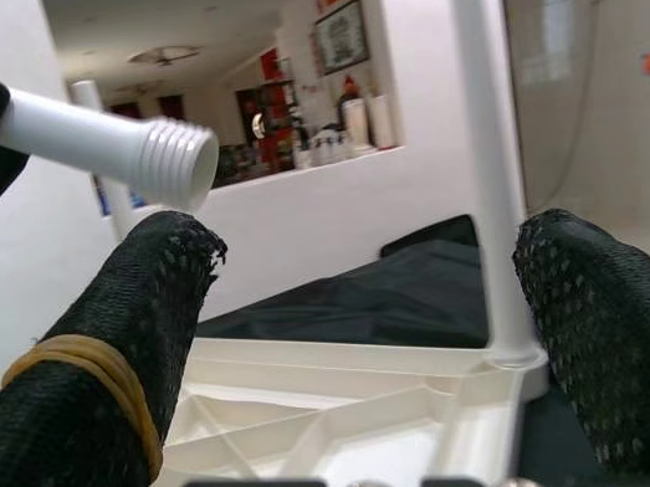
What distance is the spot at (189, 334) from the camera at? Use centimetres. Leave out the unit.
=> 8.6
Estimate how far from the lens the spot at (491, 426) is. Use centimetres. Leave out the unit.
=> 41.2
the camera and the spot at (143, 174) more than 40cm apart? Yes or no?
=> no
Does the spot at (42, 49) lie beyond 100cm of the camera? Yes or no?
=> no
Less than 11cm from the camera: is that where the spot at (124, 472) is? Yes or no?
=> yes
